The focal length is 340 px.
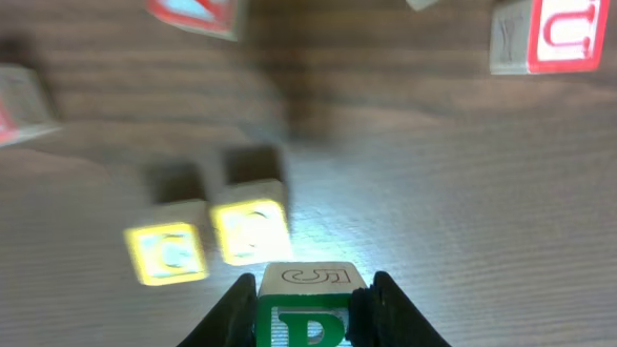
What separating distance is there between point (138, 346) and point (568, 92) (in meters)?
0.282

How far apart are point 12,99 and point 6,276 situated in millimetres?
112

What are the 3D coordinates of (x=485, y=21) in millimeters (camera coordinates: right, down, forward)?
(85, -73, 162)

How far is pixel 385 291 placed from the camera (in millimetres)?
81

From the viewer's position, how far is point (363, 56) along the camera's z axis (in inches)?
6.51

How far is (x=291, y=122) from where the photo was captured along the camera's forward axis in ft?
0.569

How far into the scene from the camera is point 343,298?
8.1 centimetres

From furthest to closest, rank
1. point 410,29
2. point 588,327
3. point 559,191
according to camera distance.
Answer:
point 588,327, point 559,191, point 410,29

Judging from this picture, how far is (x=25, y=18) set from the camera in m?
0.157

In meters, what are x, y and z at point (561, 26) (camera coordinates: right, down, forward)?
(0.101, -0.058, 0.135)

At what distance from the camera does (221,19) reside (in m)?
0.132

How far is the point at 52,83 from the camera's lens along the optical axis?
0.542ft

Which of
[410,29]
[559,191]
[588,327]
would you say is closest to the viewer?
[410,29]

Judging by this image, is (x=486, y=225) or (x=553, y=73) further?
(x=486, y=225)

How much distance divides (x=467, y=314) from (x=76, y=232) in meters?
0.233

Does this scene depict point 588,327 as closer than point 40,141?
No

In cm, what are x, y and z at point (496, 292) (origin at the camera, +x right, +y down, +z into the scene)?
(11.3, 7.2, 20.4)

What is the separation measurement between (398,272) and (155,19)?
0.606 ft

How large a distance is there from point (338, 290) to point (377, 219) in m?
0.111

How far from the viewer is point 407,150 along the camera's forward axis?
0.179 metres

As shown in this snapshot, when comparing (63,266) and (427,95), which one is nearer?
(427,95)

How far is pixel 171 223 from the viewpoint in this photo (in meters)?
0.157

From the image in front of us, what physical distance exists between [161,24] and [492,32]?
0.158 m
